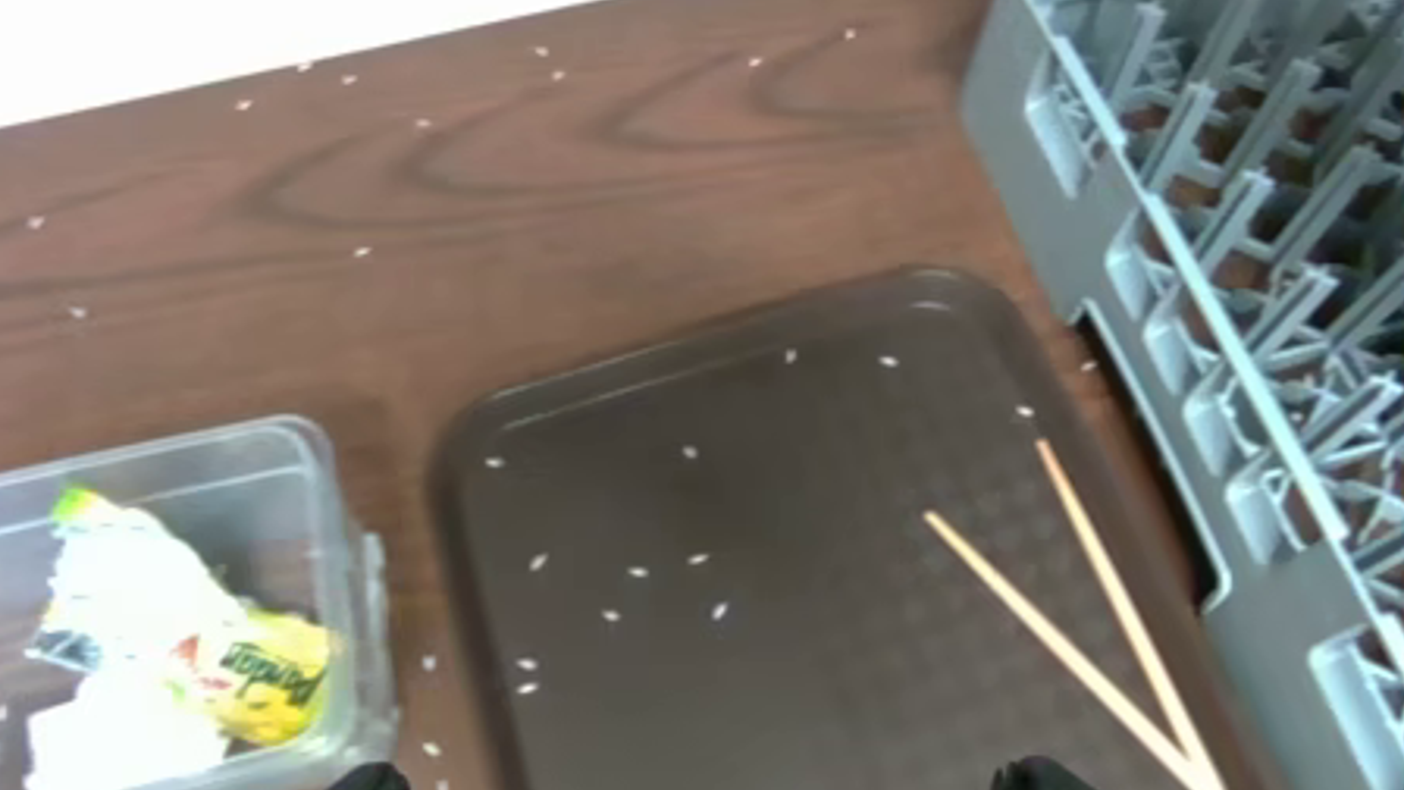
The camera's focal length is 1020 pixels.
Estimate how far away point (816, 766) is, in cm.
42.1
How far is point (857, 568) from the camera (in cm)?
45.6
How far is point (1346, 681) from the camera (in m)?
0.375
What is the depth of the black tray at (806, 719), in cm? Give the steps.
Actual span ≈ 26.8 cm
Edge pixels: (506, 781), (1097, 593)
Span in the image = √((1097 - 506)² + (781 - 593)²) = 620 px
Distance from the camera = focal length × actual span / span in the image = 1020 × 26.8 / 620 = 44.1 cm
